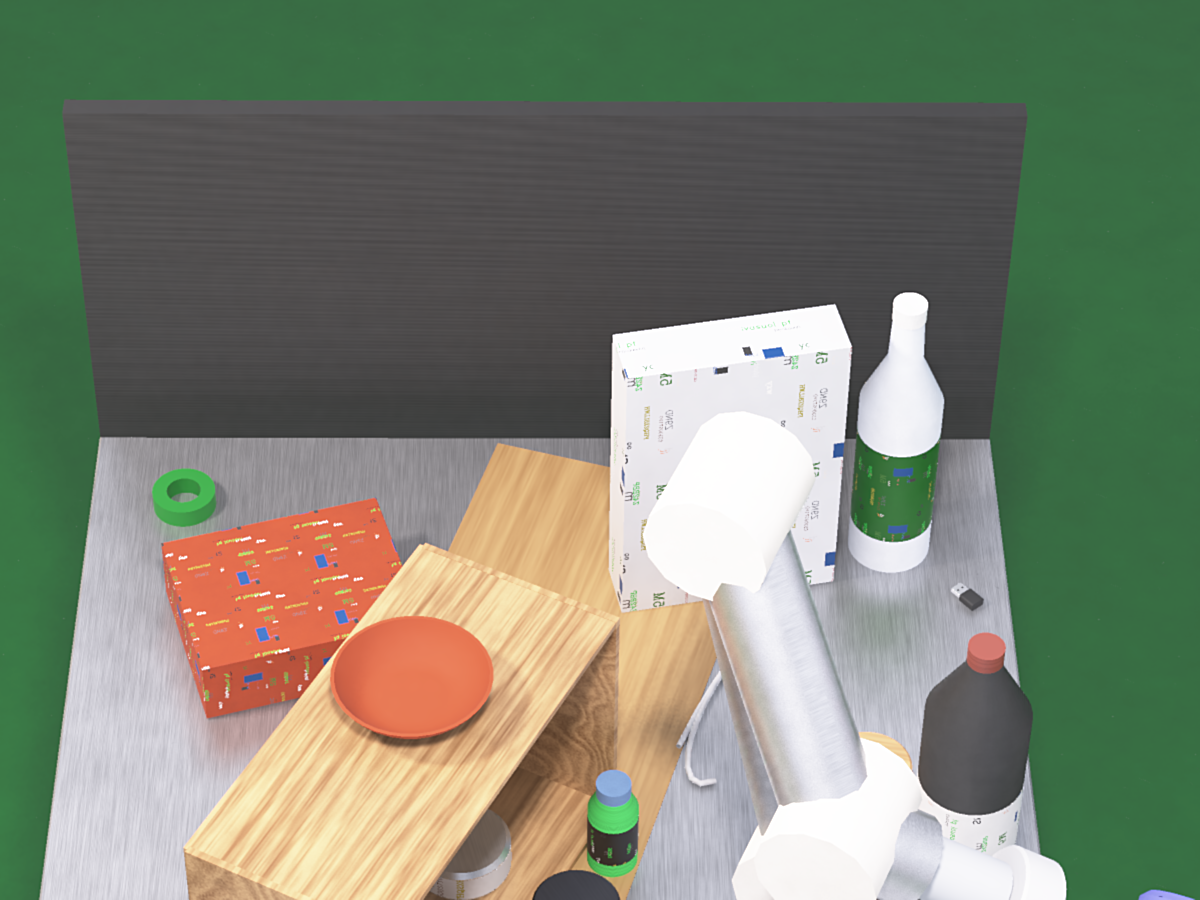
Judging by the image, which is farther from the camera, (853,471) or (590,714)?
(853,471)

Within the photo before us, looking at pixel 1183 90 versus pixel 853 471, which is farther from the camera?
pixel 1183 90

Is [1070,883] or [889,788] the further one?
[1070,883]

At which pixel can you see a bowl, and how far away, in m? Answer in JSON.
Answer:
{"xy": [411, 676], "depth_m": 2.960}

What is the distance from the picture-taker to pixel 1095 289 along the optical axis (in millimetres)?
4766

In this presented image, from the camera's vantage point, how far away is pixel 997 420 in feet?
15.041

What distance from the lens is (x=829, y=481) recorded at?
10.773ft

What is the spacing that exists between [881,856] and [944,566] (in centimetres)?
73.5

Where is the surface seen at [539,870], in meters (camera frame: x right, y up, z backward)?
(-0.052, -0.360, -3.118)

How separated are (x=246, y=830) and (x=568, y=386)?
32.63 inches

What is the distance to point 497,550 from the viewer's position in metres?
3.402

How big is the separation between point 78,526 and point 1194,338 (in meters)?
1.448

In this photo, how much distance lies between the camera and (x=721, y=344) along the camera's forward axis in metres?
3.172

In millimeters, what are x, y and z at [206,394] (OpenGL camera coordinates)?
(-385, 54, -3555)

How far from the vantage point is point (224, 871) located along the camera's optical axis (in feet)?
9.256

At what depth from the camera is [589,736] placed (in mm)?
3126

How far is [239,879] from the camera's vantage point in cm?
281.8

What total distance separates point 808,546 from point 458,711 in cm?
52.4
